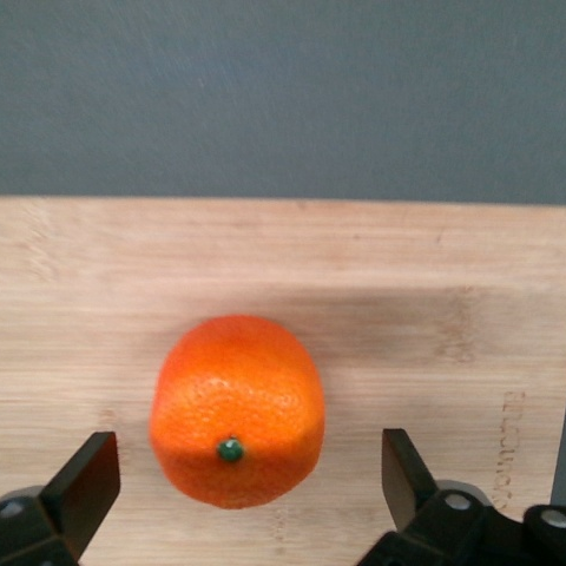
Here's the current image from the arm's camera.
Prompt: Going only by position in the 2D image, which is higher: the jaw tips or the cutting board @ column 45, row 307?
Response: the cutting board @ column 45, row 307

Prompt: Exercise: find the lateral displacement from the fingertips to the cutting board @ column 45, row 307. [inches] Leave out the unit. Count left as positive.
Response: 3.7

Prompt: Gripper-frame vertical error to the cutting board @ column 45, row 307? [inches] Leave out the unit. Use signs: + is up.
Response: 2.0

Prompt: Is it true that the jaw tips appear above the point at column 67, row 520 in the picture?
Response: yes

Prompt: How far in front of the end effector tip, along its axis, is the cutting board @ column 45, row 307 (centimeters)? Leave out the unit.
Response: 4.2

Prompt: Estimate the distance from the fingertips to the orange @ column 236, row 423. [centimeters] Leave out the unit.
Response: 2.4

